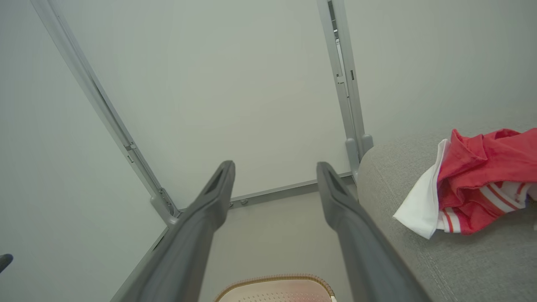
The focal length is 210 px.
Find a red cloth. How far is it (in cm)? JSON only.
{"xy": [491, 158], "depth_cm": 21.5}
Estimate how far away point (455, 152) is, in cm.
24.9
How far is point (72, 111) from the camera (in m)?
0.73
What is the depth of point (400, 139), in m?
0.49
